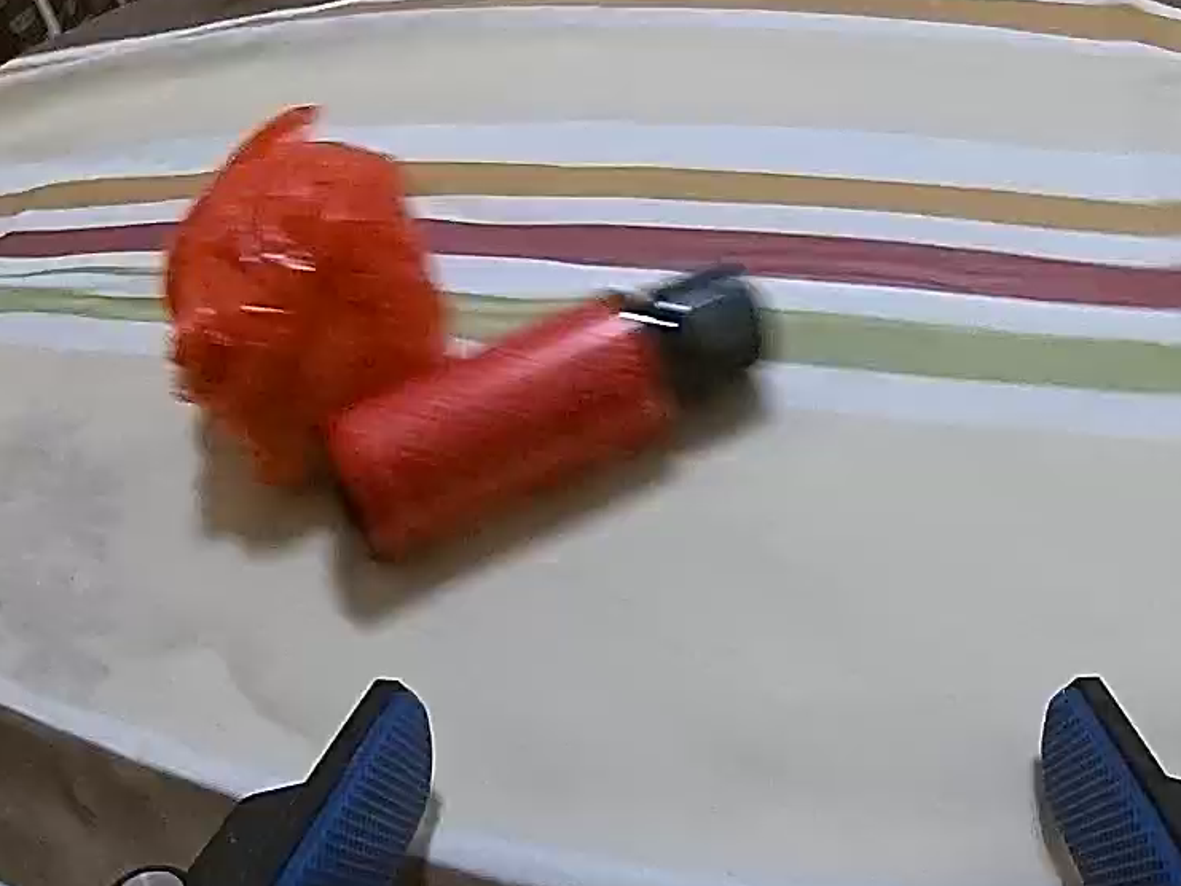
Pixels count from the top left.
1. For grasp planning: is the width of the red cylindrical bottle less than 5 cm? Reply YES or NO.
YES.
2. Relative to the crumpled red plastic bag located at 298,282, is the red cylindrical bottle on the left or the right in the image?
Right.
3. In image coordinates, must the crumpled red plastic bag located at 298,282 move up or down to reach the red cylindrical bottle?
Down.
